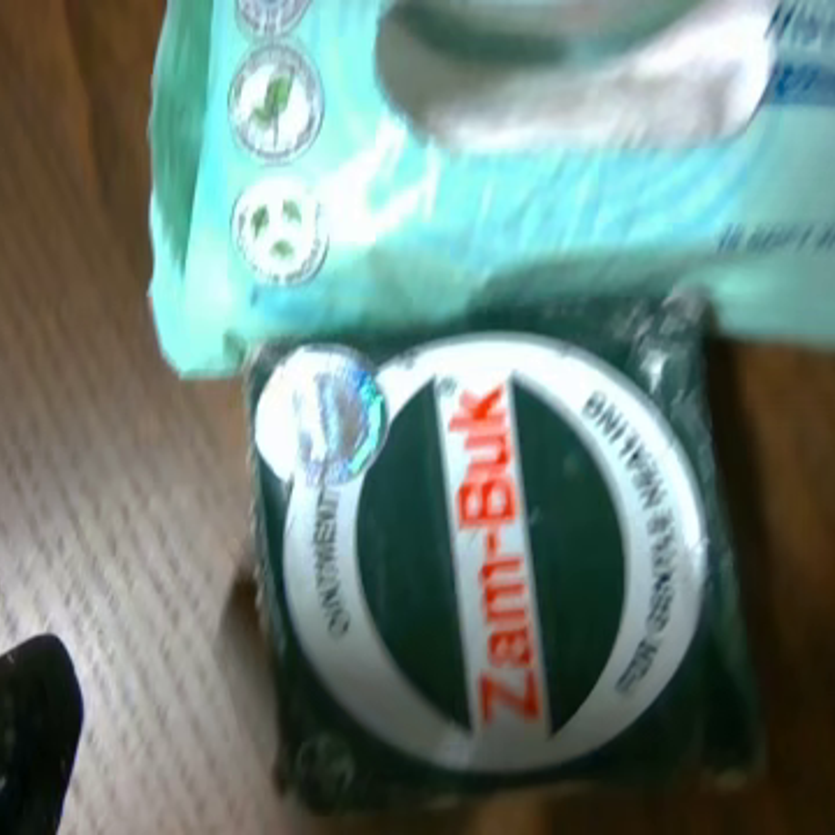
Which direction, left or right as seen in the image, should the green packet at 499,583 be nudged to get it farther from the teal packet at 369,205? Right.
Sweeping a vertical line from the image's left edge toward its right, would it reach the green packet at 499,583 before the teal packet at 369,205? No.
